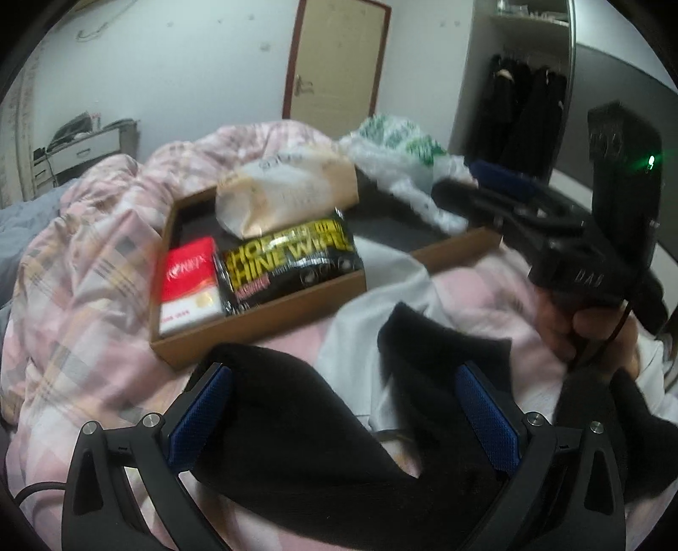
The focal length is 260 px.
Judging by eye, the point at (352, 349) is 0.134 m from the camera.
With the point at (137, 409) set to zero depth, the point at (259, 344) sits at 0.058 m.
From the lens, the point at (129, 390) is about 0.108 m away.
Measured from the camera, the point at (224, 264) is 0.195 m away.
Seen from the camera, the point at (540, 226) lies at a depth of 0.091 m.
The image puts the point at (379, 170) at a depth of 0.254 m.
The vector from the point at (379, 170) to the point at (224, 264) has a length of 0.181 m.
